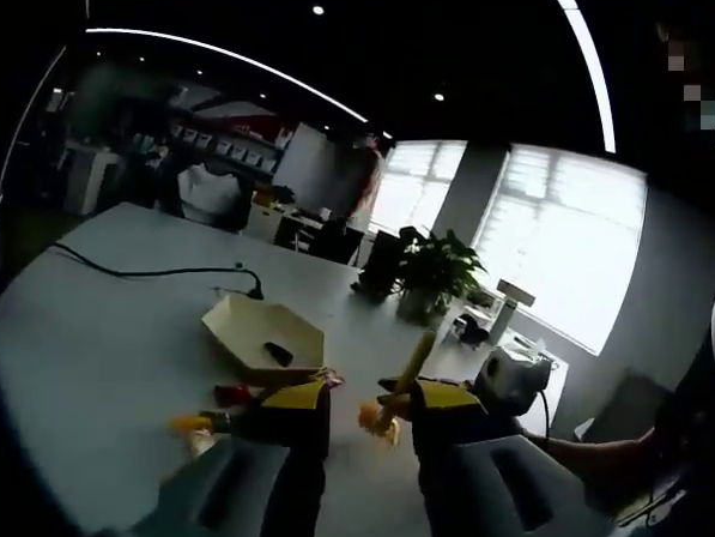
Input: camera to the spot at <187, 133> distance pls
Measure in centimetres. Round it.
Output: Roughly 338 centimetres
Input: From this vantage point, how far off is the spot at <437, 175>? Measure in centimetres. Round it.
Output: Roughly 317 centimetres
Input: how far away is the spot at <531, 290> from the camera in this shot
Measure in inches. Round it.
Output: Roughly 76 inches
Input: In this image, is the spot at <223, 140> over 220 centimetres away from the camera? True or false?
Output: True
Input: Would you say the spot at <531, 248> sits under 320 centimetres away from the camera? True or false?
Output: True
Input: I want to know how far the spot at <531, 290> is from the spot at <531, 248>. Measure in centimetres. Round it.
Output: Roughly 41 centimetres
